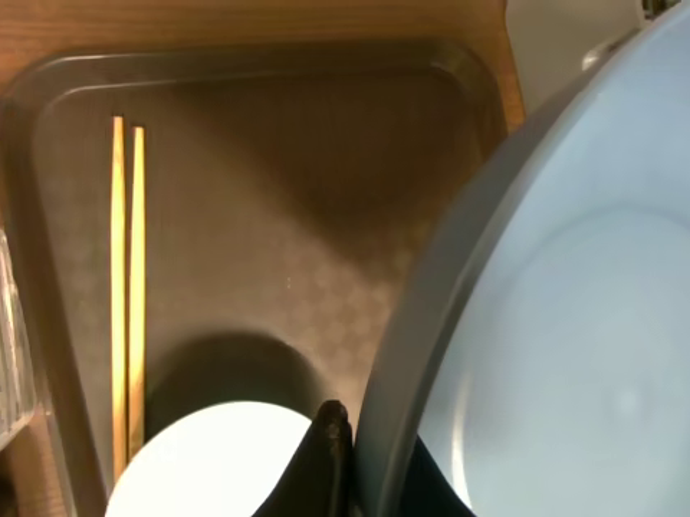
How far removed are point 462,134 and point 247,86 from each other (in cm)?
14.7

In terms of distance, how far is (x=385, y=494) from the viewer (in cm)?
6.3

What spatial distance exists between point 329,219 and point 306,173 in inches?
1.26

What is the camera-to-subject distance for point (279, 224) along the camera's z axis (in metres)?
0.287

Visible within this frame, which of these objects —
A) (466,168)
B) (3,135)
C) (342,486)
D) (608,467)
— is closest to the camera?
(342,486)

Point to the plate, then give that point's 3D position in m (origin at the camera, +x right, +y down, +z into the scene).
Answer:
[620, 316], at (0.074, 0.016, 0.122)

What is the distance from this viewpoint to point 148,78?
26.9 cm

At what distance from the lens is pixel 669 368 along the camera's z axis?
12.8cm

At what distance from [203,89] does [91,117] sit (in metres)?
0.063

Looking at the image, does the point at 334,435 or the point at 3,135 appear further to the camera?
the point at 3,135

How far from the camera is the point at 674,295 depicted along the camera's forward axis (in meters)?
0.126

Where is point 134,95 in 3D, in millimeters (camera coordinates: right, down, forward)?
(-119, -92, 267)

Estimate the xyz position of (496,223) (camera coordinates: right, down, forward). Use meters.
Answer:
(0.020, -0.005, 0.061)

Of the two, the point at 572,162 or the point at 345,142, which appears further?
the point at 345,142

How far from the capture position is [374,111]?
12.06 inches

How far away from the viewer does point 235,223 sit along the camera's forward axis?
0.280 metres

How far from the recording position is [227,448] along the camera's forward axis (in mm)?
246

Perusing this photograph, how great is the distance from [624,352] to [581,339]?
15 millimetres
